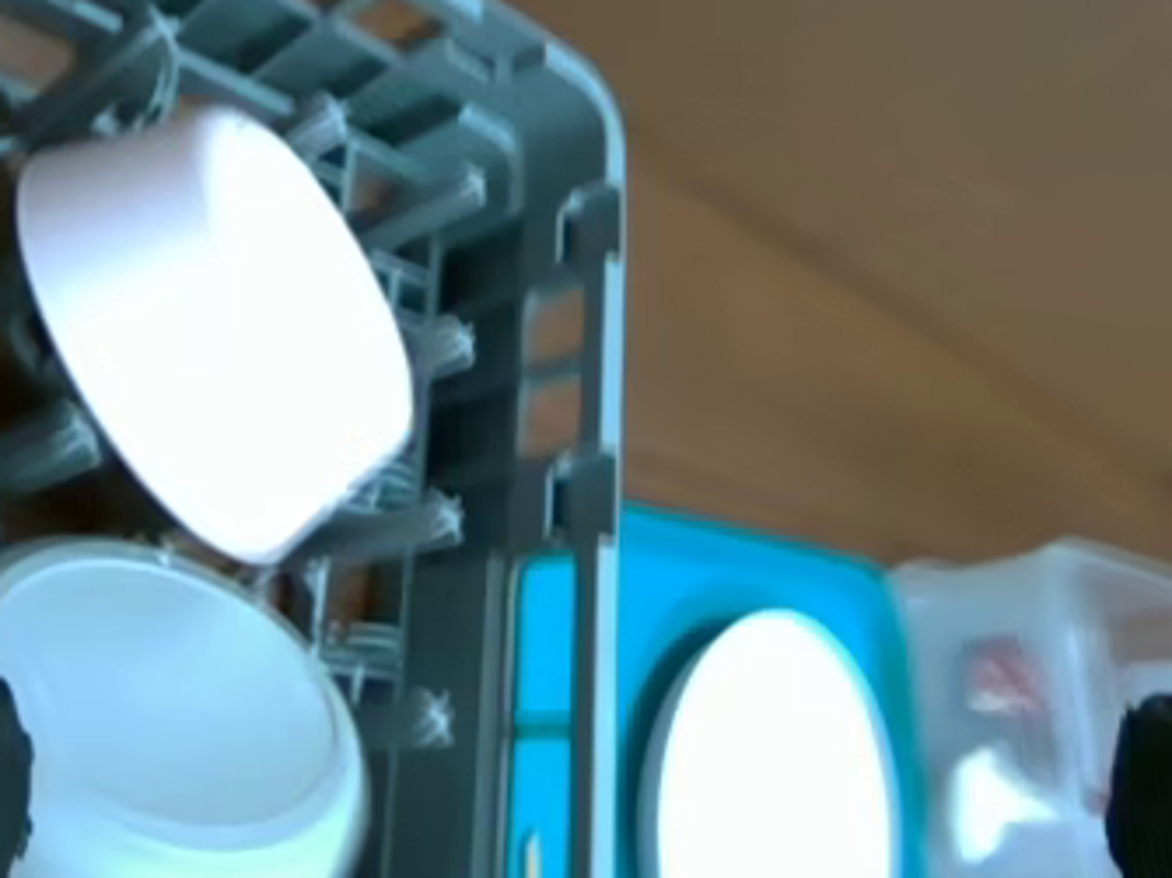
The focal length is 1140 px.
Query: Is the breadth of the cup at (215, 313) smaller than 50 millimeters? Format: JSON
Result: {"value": false}
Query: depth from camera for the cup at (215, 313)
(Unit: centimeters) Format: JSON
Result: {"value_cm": 25.1}
